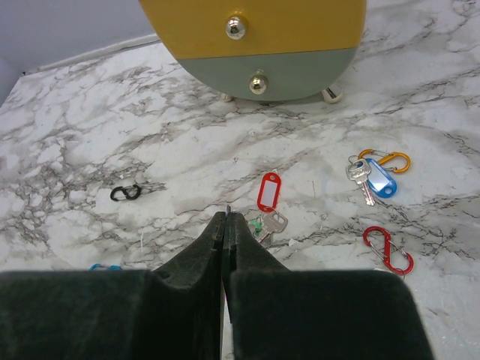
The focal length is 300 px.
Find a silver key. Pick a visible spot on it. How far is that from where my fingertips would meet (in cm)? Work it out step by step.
Where the fingertips would meet: at (227, 217), depth ≈ 14.9 cm
Silver key: at (358, 170), depth ≈ 31.7 cm
Forward = object depth - fingertip depth = 31.7 - 14.9 = 16.8 cm
Right of the fingertips ≈ 13.3 cm
Down from the fingertips ≈ -3.0 cm
Straight-line distance = sqrt(forward^2 + right^2 + down^2) = sqrt(16.8^2 + 13.3^2 + (-3.0)^2) = 21.6 cm
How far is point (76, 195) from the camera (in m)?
0.462
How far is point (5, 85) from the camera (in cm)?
75.0
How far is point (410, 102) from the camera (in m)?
0.337
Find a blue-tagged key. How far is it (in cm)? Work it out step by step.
Position in the image: (382, 184)
Opposite edges: (369, 186), (385, 171)
Span in the image = sqrt((385 - 369)^2 + (186 - 171)^2) = 22 px
True span ≈ 2.2 cm
Distance from the camera = focal length * true span / span in the image = 300 * 2.2 / 22 = 30.0 cm
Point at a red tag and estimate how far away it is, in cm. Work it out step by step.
Position in the image: (268, 193)
Opposite edges: (259, 190), (278, 194)
Span in the image = sqrt((278 - 259)^2 + (194 - 190)^2) = 19 px
True span ≈ 2.2 cm
Distance from the camera = focal length * true span / span in the image = 300 * 2.2 / 19 = 34.7 cm
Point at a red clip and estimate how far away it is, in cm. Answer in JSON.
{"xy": [385, 256], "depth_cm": 26.8}
